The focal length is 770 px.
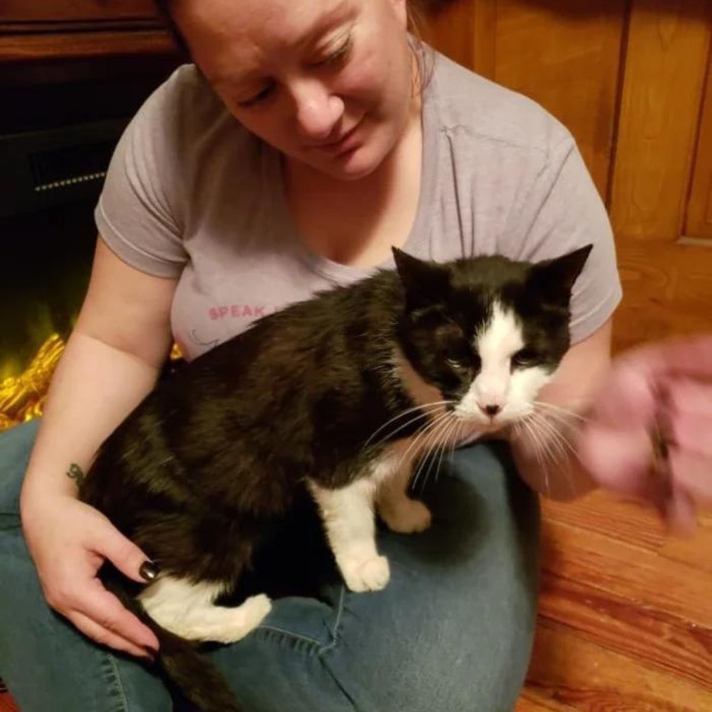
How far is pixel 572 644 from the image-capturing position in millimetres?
1386

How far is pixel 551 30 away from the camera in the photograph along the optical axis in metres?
1.72

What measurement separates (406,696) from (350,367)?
41 centimetres

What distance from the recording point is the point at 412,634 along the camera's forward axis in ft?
3.20

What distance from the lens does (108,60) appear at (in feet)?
5.78

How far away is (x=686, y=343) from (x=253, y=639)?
658 millimetres

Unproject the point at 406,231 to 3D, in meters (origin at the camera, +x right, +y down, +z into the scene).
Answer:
(0.07, -0.17, 1.05)

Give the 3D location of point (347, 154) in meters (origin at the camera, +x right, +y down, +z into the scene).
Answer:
(-0.01, -0.25, 0.96)

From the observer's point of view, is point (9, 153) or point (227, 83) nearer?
point (227, 83)

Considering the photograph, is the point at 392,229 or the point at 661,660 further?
the point at 661,660

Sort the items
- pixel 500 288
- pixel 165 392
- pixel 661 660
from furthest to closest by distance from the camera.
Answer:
pixel 661 660 > pixel 165 392 > pixel 500 288

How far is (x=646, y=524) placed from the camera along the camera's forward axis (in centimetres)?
164

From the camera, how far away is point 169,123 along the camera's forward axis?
43.2 inches

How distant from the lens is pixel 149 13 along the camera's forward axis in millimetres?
1658

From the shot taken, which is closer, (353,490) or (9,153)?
(353,490)

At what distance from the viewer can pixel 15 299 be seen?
1.91 metres

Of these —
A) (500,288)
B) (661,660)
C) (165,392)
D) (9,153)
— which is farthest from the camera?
(9,153)

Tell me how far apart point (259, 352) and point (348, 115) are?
0.32 meters

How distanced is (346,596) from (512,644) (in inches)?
9.1

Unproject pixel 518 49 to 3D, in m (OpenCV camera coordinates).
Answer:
(0.37, -0.70, 1.78)

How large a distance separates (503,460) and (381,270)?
396mm

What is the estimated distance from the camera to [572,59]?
1736mm

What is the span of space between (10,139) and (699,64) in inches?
56.3
